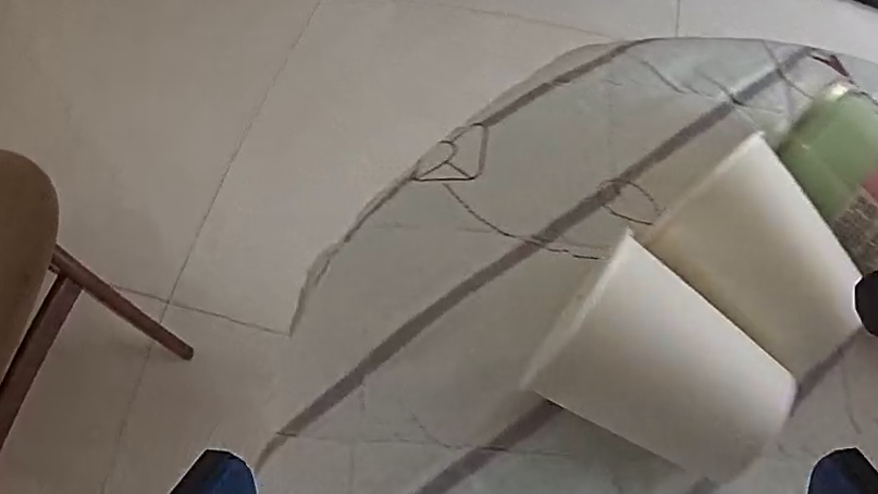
the white paper cup located at <641, 359> depth estimate: 22.0cm
required jaw opening for the white paper cup located at <641, 359>: 5.7cm
